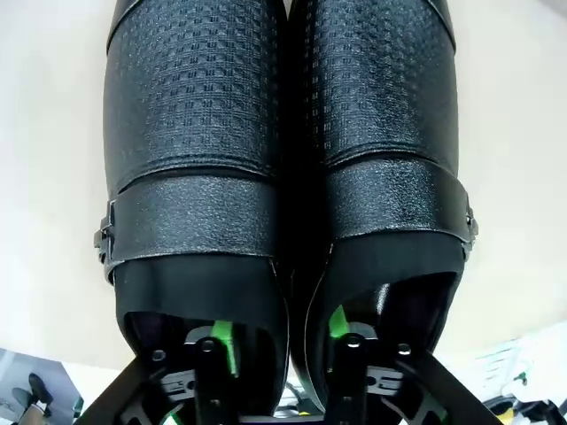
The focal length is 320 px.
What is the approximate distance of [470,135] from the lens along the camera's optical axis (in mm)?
173

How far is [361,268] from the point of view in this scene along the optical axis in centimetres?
9.2

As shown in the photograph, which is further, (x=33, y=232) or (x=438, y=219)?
(x=33, y=232)

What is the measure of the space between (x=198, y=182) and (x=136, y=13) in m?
0.076

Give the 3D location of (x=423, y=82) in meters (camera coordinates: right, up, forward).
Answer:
(0.052, 0.049, 0.103)

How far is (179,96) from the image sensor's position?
3.63 inches

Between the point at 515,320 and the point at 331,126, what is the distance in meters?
0.299

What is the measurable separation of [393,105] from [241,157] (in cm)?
5.4

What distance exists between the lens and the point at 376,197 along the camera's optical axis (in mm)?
94

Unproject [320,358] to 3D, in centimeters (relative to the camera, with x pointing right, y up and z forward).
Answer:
(1.4, -5.2, 11.0)

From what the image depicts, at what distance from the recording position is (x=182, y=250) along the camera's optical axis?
0.083 m

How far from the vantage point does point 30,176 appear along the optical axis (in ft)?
0.514

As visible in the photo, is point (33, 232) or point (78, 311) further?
point (78, 311)

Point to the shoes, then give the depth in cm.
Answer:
(372, 106), 9.8 cm

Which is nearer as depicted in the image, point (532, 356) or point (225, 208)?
point (225, 208)

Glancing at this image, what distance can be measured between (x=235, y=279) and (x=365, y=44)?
3.43 inches

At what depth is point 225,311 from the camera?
83 mm

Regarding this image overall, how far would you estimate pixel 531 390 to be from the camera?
454 mm
